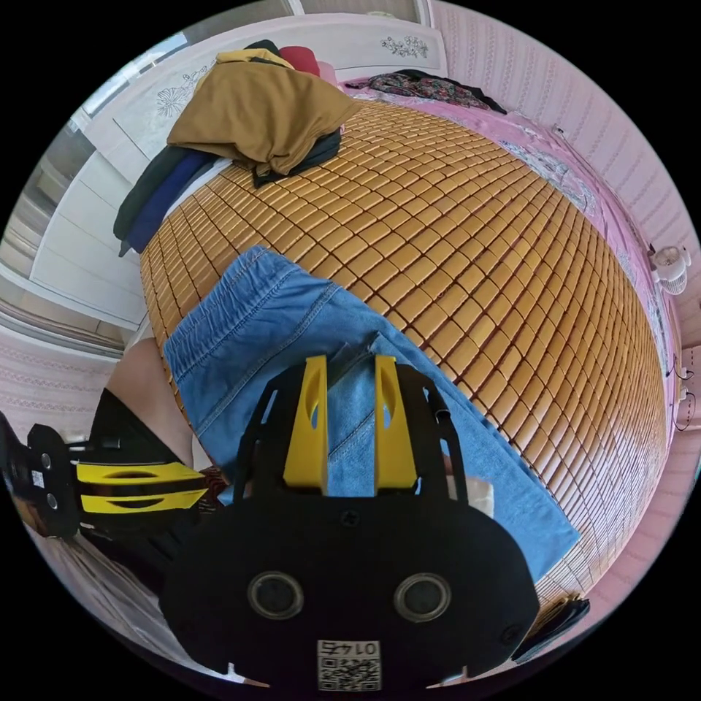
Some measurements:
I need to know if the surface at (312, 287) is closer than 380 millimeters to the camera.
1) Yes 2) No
1
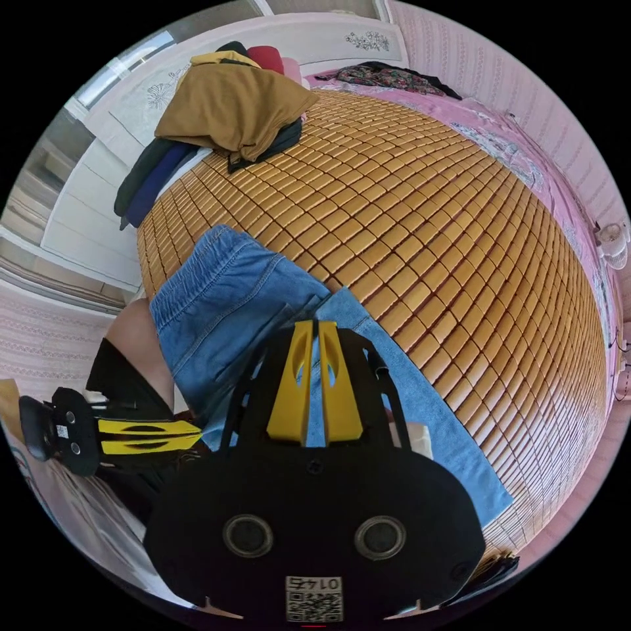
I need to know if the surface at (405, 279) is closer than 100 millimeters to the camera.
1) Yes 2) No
2
